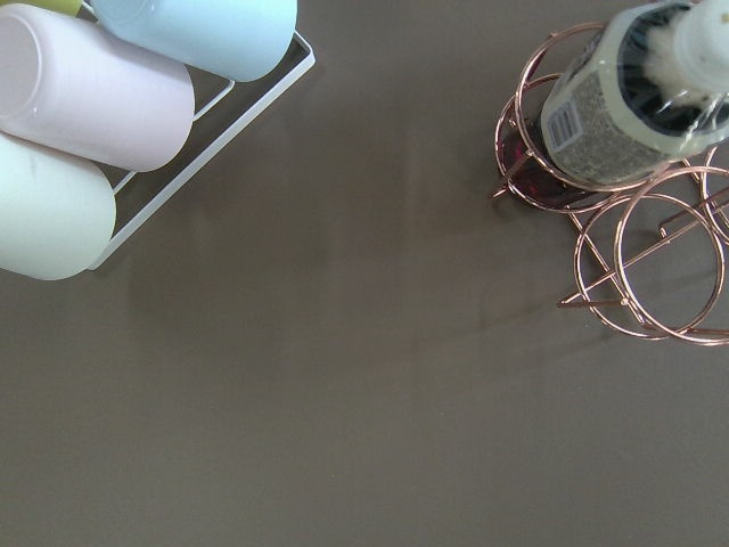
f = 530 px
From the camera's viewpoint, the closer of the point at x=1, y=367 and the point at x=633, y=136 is the point at x=633, y=136.
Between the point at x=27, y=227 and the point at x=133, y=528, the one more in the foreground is the point at x=27, y=227.
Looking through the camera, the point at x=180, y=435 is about 0.38 metres away.
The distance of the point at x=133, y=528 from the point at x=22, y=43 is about 0.31 metres.
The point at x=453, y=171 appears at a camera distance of 0.38 metres.
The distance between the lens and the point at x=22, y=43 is 0.23 metres.
